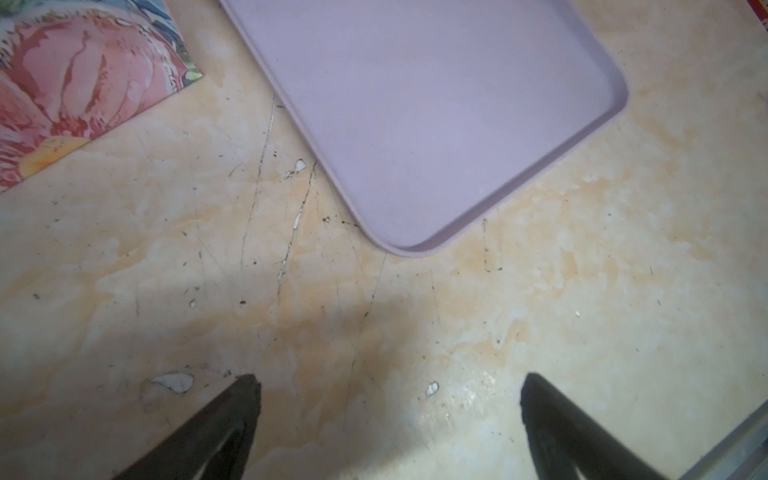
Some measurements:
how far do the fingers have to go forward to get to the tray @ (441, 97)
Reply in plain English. The tray is 0.155 m ahead.
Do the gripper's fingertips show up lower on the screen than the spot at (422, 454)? No.
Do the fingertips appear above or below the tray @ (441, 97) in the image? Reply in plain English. The fingertips appear below the tray @ (441, 97) in the image.
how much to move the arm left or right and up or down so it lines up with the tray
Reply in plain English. Roughly 0.040 m to the right and 0.085 m up.
